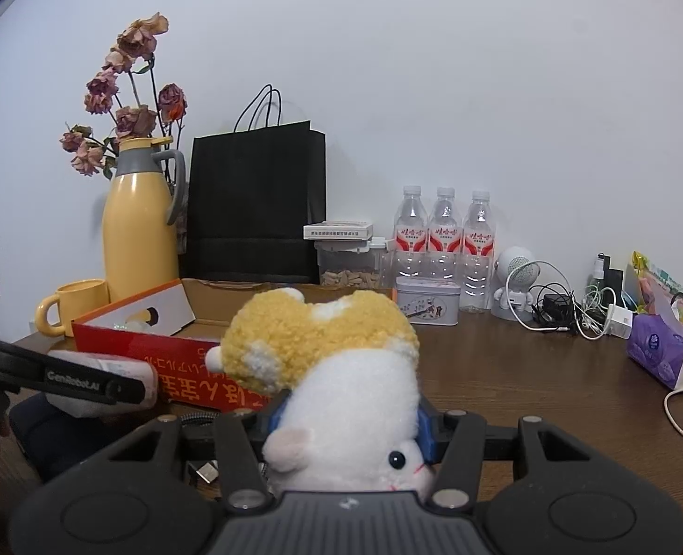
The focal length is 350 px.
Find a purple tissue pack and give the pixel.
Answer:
[667, 352]

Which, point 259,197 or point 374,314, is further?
point 259,197

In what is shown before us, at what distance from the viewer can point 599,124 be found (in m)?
0.527

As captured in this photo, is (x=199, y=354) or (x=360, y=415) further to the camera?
(x=199, y=354)

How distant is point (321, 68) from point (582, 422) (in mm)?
734

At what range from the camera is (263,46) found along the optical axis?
25.10 inches

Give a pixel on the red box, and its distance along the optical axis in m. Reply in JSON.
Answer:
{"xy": [186, 356], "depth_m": 0.259}

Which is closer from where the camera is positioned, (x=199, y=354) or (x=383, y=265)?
(x=199, y=354)

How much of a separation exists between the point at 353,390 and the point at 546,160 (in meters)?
0.673

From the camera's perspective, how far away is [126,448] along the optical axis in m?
0.066

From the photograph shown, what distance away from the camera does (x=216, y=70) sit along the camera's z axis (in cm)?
66.6

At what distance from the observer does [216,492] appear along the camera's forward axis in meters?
0.177

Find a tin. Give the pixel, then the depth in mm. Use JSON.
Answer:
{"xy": [426, 305], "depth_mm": 532}

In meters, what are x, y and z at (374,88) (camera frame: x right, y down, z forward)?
(0.063, -0.378, 0.617)

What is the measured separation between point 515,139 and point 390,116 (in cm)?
24.8

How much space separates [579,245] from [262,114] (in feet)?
2.322

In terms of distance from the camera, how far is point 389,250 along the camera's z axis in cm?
56.1

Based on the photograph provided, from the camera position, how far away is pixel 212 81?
67.3cm

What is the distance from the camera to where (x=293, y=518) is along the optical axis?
0.155ft

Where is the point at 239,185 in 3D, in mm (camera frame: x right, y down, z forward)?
(-182, -168, 593)
